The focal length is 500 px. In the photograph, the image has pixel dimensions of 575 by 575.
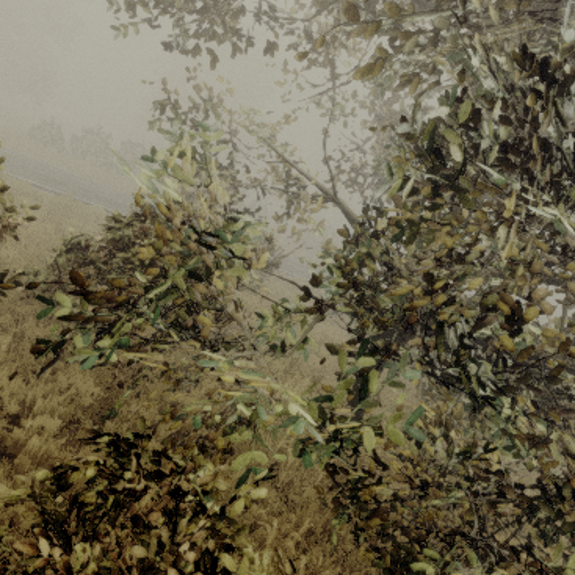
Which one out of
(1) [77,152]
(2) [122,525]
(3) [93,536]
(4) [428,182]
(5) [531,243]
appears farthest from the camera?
(1) [77,152]

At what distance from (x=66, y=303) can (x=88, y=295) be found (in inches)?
58.1

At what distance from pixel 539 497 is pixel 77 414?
494 cm

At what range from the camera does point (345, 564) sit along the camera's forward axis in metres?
5.93

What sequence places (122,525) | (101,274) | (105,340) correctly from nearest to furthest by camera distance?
(122,525) < (105,340) < (101,274)

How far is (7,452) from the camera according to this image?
17.3 ft

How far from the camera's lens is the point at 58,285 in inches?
313

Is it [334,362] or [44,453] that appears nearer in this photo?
[44,453]

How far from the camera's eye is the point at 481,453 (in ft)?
12.6

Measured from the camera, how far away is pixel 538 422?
492 centimetres

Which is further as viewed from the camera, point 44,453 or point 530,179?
point 44,453

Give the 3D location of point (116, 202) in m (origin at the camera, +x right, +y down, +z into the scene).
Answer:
(-7.58, -3.80, 21.94)

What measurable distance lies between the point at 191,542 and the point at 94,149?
3275 cm

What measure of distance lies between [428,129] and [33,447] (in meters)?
4.70

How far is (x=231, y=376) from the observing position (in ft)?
8.68

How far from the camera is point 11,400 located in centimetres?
555

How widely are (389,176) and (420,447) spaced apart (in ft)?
10.1

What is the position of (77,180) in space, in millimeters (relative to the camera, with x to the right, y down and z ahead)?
(-9558, -4898, 22429)

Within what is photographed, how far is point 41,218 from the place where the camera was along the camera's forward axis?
13762 mm

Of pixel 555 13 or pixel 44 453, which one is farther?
pixel 44 453
